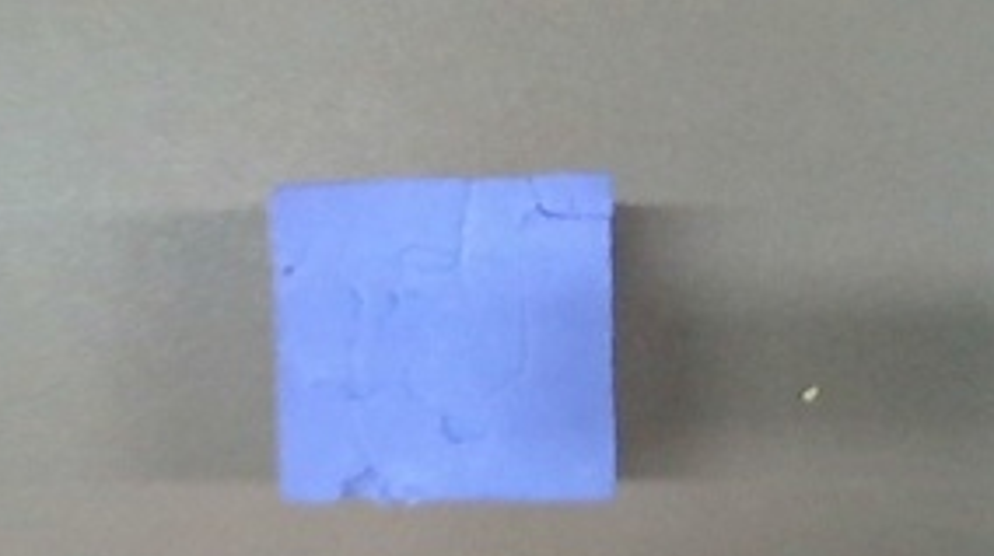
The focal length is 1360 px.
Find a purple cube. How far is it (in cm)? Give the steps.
Location: (442, 302)
Edges: (279, 343), (612, 338)
Apparent span = √((612 - 279)² + (343 - 338)²) = 333 px
Physical span ≈ 6.0 cm
Distance = focal length · physical span / apparent span = 1360 · 6.0 / 333 = 24.5 cm
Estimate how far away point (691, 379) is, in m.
0.30
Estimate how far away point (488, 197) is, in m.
0.24
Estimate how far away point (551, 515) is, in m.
0.31
